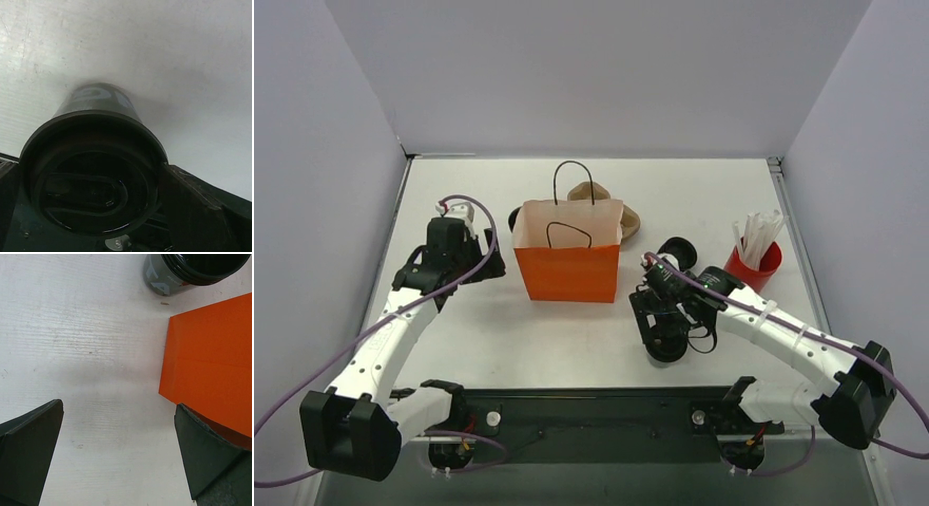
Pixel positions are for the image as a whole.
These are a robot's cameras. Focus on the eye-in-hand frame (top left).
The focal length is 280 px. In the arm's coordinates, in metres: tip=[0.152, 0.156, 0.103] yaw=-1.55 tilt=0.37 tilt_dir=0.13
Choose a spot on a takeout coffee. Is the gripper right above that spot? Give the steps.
Takeout coffee: at (90, 190)
Going straight down, the gripper lands at: (83, 150)
Gap right in the picture ≈ 0.005 m
Gap up in the picture ≈ -0.017 m
Picture right, in the arm's axes = (cos(yaw), sin(yaw)) = (cos(-1.55), sin(-1.55)) = (0.021, -1.000)
Picture up, in the arm's axes = (-sin(yaw), cos(yaw)) = (1.000, 0.021)
Move = gap right × picture right + gap up × picture up = 0.005 × (0.021, -1.000) + (-0.017) × (1.000, 0.021) = (-0.017, -0.005) m
New position = tip + move = (0.152, 0.156) + (-0.017, -0.005) = (0.135, 0.151) m
Length of the move = √((-0.017)² + (-0.005)²) = 0.018 m
Lined up (within 0.02 m)? 0.018 < 0.02, so yes
